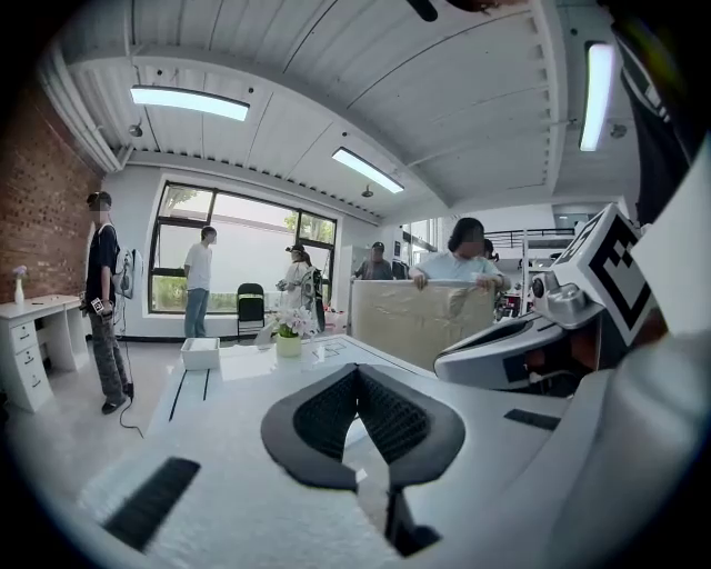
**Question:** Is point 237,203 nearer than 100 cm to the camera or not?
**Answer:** No

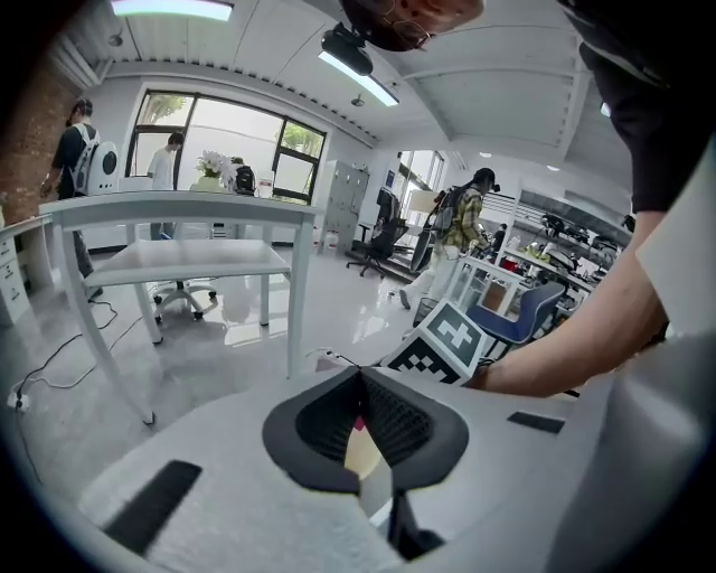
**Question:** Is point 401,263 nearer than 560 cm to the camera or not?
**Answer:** Yes

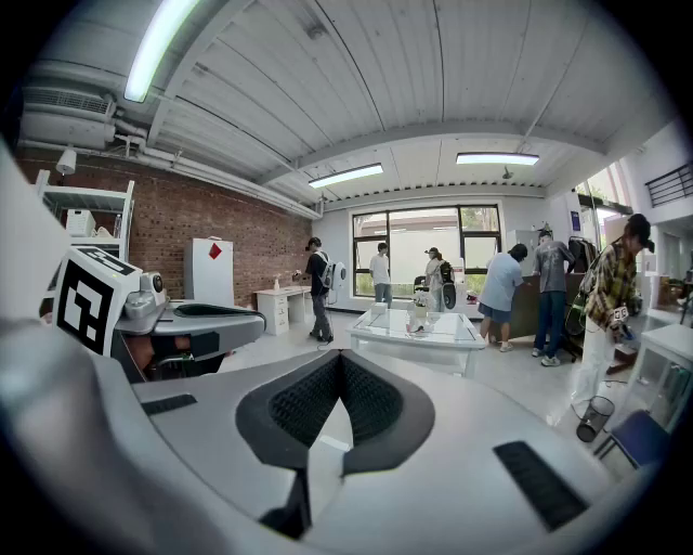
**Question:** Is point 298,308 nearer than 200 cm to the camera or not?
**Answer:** No

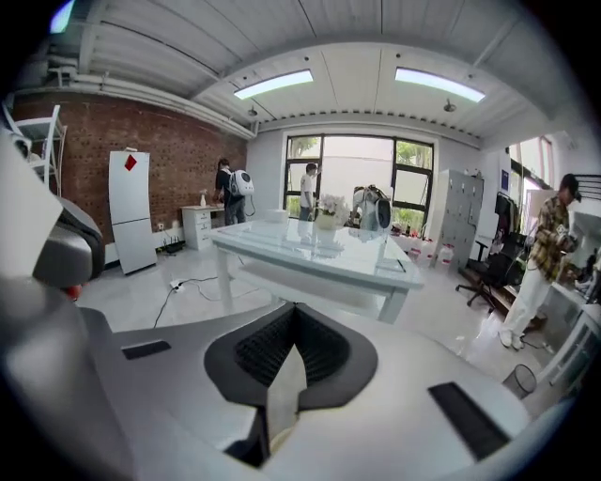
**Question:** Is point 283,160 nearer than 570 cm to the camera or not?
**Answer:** Yes

